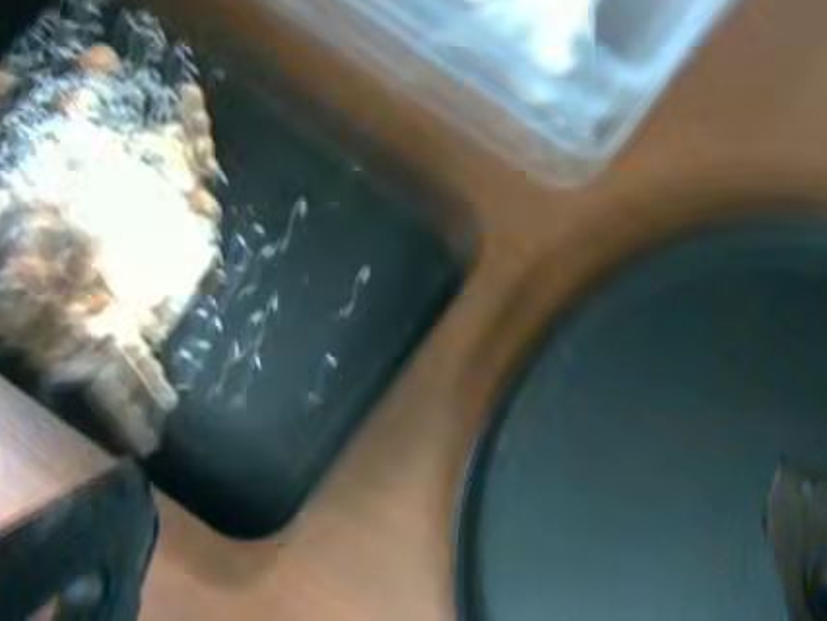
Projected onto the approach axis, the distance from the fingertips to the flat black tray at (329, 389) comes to 19.5 cm.
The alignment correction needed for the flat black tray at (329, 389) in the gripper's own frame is 7.0 cm to the left and 12.5 cm down.
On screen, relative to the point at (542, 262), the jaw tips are lower.
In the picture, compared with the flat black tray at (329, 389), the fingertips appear lower.
